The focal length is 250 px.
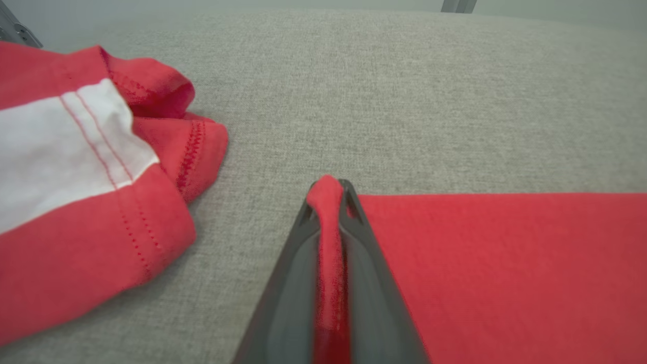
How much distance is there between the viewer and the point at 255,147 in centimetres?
11.9

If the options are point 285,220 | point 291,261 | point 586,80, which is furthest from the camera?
point 586,80

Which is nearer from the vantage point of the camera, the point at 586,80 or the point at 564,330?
the point at 564,330

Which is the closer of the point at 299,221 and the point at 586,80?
the point at 299,221

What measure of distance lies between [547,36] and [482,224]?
7.71 inches

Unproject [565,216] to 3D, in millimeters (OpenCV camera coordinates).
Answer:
(96, 14, 96)

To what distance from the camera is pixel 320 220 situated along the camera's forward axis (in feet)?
0.269

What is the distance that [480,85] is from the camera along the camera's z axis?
142mm

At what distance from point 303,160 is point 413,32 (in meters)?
0.146

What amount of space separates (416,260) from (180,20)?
26.2cm

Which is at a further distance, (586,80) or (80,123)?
(586,80)

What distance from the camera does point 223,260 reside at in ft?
0.297

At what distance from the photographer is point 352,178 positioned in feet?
0.355

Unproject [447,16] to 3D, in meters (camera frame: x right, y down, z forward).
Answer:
(0.109, -0.145, 0.210)

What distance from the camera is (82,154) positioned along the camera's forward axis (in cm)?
8.0

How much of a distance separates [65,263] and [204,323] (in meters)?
0.046

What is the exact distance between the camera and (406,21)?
7.73 inches

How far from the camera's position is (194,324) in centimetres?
8.0

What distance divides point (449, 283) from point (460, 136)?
72 mm

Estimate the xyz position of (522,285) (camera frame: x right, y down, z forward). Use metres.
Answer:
(0.067, 0.035, 0.082)

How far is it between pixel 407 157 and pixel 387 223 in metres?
0.035

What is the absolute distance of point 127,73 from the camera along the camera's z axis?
92 mm

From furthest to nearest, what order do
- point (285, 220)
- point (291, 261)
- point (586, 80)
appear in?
point (586, 80), point (285, 220), point (291, 261)
